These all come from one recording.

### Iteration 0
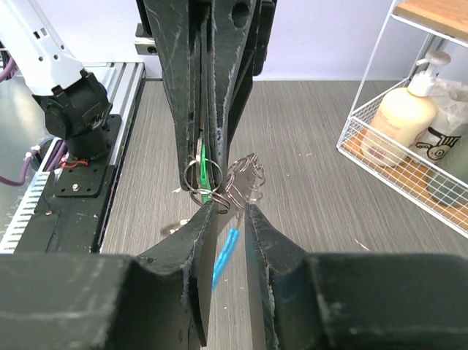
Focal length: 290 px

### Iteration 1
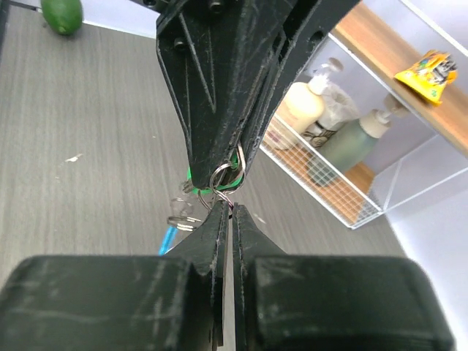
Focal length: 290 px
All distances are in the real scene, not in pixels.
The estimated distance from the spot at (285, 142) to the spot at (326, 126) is 3.2 inches.
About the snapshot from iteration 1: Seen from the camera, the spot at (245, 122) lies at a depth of 5.0 inches.
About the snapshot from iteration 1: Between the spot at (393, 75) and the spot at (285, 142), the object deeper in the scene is the spot at (285, 142).
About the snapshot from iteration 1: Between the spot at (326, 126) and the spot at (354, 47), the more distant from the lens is the spot at (326, 126).
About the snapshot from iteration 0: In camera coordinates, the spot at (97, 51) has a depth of 26.9 inches.
